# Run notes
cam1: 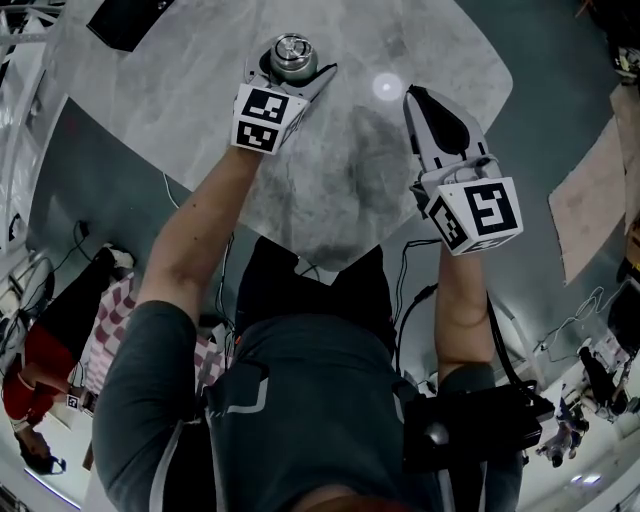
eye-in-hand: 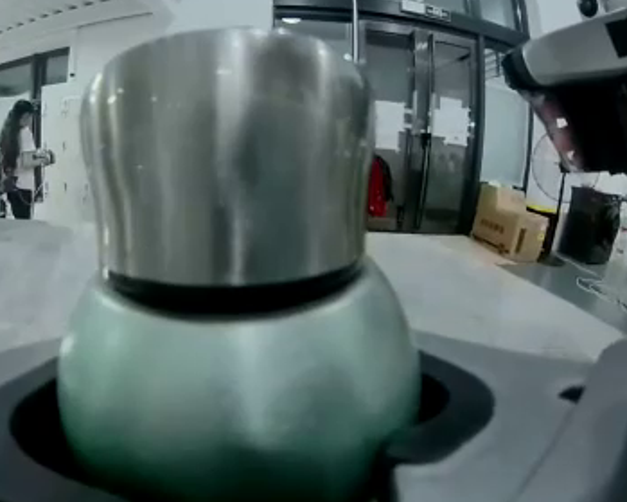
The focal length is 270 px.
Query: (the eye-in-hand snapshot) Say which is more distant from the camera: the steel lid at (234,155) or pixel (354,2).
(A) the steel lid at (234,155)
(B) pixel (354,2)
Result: B
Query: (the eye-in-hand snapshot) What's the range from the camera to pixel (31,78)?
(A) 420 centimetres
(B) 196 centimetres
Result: B
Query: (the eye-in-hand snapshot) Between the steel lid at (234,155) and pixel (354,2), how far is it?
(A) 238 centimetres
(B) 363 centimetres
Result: B
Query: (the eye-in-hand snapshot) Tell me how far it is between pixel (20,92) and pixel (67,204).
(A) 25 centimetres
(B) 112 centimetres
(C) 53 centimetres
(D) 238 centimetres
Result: D
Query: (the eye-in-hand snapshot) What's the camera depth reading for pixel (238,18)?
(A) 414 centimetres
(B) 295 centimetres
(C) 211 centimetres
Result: C
